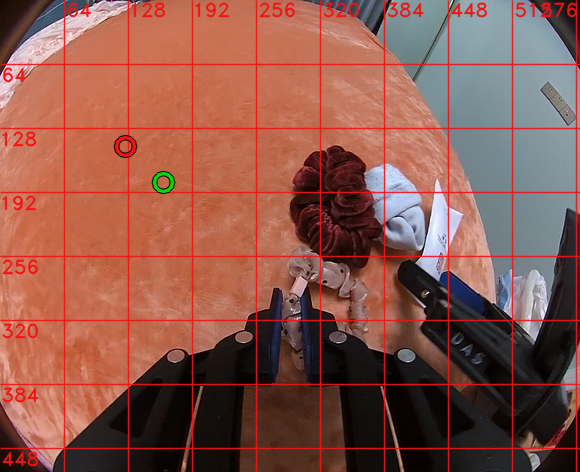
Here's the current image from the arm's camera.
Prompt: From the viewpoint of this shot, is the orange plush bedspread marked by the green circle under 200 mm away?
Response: Yes

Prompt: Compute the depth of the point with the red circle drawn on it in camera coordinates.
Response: 154 mm

